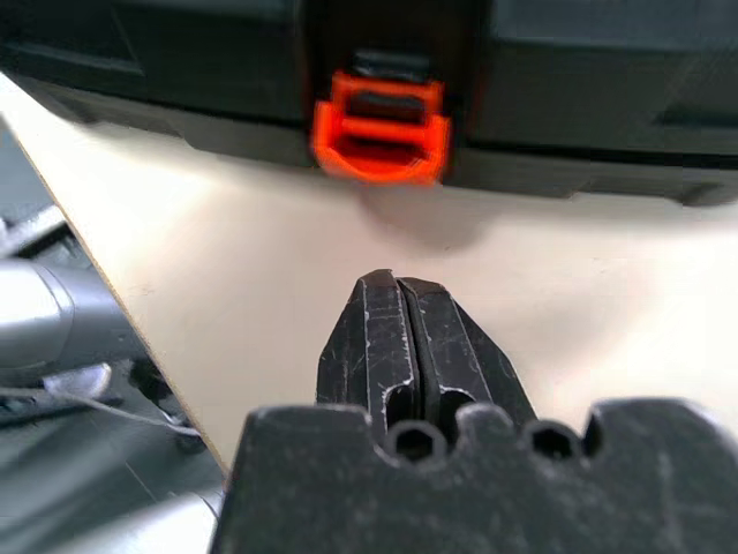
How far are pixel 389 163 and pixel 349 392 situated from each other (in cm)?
6.2

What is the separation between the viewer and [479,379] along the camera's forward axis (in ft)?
0.209

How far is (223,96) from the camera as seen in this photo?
4.34 inches

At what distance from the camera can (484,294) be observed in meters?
0.126

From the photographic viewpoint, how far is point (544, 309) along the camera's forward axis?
12.5cm

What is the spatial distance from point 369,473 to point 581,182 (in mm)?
99

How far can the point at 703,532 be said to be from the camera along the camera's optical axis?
0.043 m

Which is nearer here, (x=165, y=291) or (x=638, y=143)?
(x=638, y=143)

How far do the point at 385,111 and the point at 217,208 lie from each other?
65mm

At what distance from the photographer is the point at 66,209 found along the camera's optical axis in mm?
142

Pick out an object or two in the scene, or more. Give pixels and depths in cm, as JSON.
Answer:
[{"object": "orange latch", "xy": [379, 126], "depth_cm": 10.2}]

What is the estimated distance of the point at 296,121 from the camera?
0.112 meters

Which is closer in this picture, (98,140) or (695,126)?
(695,126)

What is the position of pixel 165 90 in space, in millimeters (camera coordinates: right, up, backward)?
(-50, 46, -114)

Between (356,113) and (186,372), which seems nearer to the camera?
(356,113)

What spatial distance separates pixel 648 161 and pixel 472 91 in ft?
0.150

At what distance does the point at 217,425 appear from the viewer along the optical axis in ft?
0.398

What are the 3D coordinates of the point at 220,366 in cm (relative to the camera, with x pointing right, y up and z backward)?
(-3.9, -2.5, -12.6)
